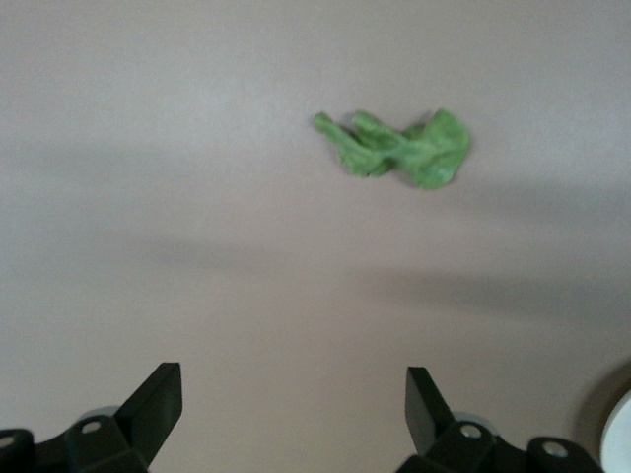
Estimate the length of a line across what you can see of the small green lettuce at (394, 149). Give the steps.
Actual size ≈ 11.1 cm
Opposite edges: (338, 151), (468, 148)
Apparent size = √((468 − 338)² + (151 − 148)²) = 130 px
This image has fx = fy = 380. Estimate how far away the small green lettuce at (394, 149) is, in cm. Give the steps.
Depth = focal length × actual size / apparent size = 380 × 11.1 / 130 = 32.4 cm
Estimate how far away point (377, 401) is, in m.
0.412
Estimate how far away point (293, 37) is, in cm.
34.1
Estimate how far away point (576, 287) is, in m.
0.356
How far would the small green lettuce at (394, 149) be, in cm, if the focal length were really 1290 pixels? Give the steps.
Depth = focal length × actual size / apparent size = 1290 × 11.1 / 130 = 110.1 cm
